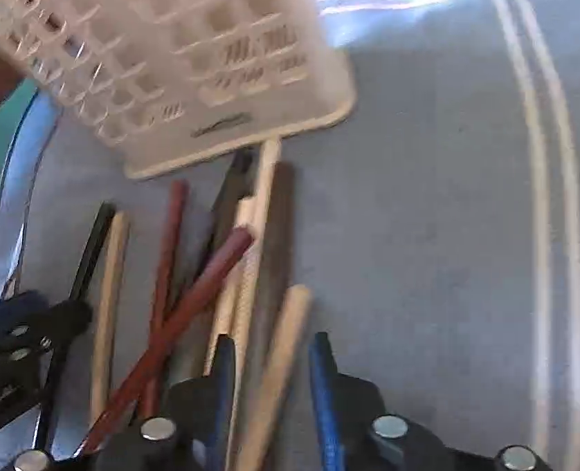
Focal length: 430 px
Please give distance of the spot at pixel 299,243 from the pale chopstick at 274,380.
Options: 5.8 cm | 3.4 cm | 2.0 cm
5.8 cm
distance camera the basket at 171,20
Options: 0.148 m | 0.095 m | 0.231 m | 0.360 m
0.148 m
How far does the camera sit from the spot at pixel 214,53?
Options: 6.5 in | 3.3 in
6.5 in
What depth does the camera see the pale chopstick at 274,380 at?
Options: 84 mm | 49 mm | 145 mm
145 mm
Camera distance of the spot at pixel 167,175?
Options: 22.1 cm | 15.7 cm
22.1 cm
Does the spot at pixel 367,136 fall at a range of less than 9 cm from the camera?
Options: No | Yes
No
